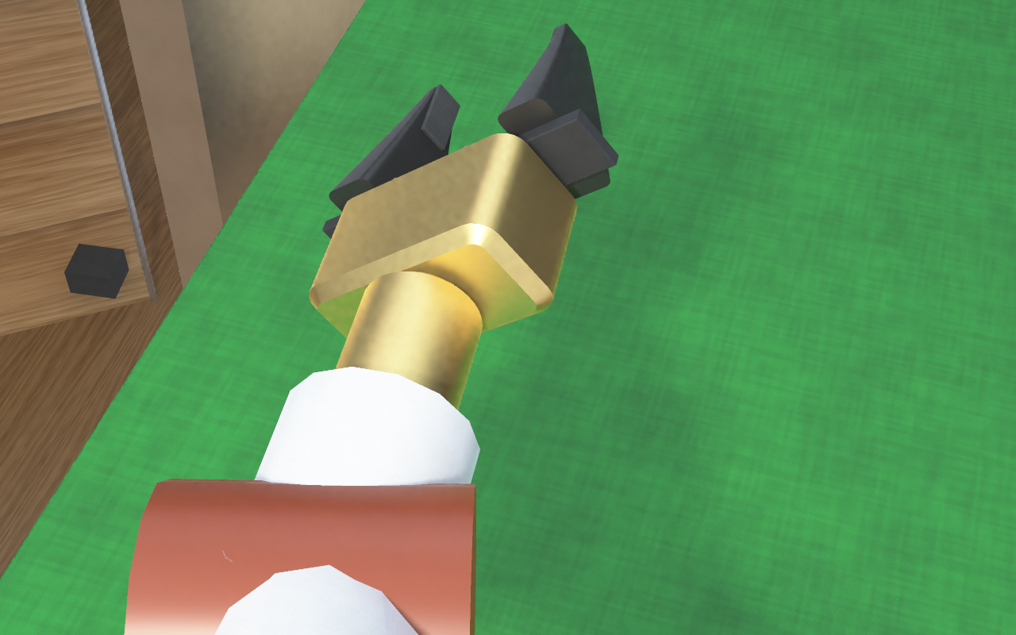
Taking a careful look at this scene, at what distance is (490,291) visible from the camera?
488 millimetres

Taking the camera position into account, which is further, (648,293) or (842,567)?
(648,293)

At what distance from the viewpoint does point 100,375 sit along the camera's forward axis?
207.8 centimetres

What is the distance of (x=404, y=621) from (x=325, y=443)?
6.7cm

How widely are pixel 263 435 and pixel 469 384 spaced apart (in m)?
0.126

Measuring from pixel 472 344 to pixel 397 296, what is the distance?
30 millimetres

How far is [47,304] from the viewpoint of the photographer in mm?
2158

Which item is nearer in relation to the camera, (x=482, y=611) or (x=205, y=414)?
(x=482, y=611)

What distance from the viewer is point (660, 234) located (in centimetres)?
97.5

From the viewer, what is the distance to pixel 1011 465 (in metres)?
0.853

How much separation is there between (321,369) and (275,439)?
17.80 inches

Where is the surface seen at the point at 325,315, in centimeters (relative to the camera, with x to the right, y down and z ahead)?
(-6.4, -0.1, 51.6)

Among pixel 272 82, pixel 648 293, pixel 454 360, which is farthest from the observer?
pixel 272 82

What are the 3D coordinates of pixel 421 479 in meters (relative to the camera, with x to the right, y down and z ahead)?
(-0.025, 0.047, 0.428)

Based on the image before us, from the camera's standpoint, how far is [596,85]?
1077mm

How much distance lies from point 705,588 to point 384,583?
1.443 feet

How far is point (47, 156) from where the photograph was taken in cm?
209.4

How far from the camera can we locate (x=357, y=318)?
0.482 metres

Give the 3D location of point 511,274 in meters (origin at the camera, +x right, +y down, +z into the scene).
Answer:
(0.001, -0.014, 0.480)

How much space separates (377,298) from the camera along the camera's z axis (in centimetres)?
48.1

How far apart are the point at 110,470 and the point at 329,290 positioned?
1.262 ft

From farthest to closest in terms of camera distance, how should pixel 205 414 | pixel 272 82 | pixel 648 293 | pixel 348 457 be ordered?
pixel 272 82 → pixel 648 293 → pixel 205 414 → pixel 348 457

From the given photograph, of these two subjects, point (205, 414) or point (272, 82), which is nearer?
point (205, 414)
